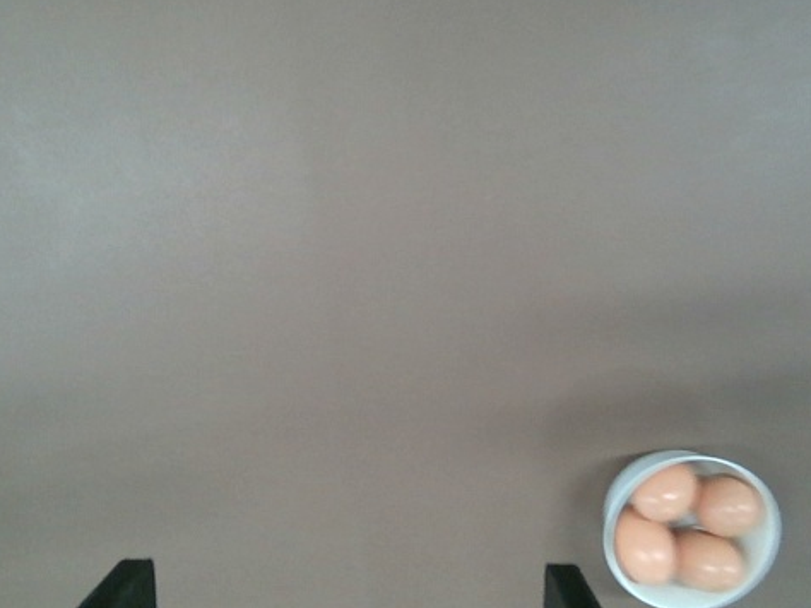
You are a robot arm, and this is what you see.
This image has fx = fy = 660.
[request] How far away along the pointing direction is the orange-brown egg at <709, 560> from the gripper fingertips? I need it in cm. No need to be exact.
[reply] Roughly 27 cm.
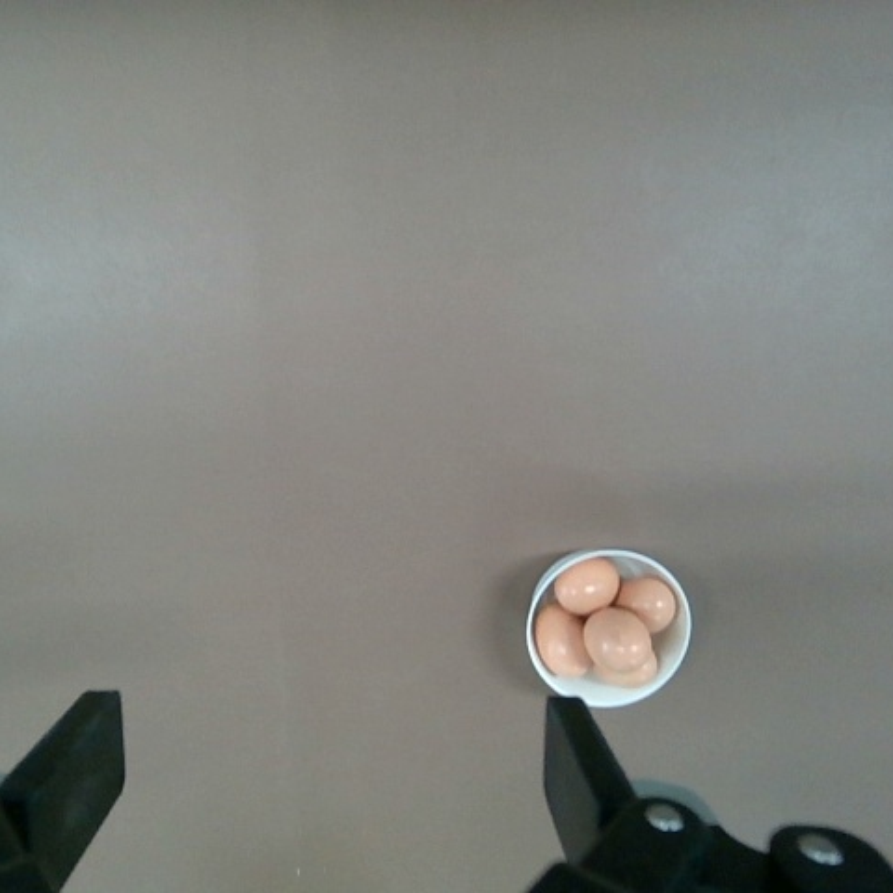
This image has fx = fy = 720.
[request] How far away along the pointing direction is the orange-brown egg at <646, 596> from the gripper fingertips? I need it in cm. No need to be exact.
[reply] Roughly 34 cm.
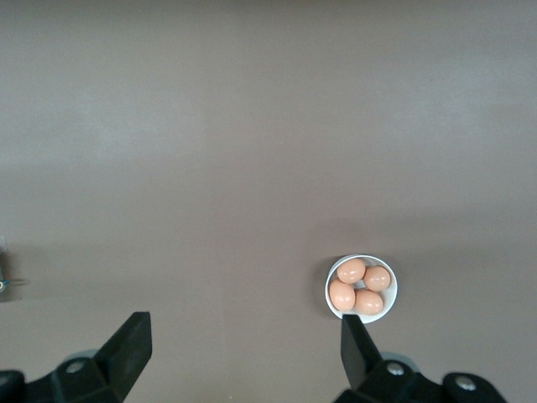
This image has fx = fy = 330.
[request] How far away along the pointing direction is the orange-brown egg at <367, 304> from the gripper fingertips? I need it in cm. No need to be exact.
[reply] Roughly 33 cm.
